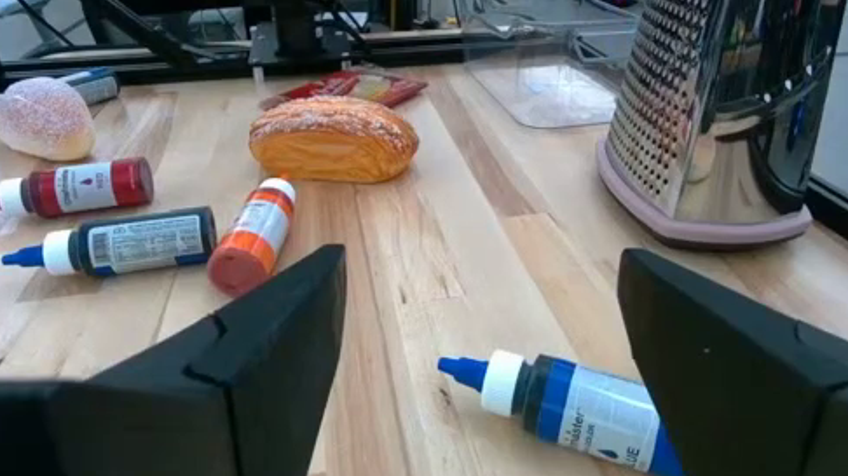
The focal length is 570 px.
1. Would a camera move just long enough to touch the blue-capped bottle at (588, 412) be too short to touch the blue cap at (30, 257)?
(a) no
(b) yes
(b) yes
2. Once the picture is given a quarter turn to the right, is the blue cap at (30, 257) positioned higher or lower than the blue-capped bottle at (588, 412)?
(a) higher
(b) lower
(a) higher
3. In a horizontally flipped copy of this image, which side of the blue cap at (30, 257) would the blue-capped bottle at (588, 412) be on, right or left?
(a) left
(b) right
(a) left
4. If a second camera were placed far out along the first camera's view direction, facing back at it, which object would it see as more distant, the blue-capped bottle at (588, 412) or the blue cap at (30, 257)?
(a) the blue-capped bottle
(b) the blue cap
(a) the blue-capped bottle
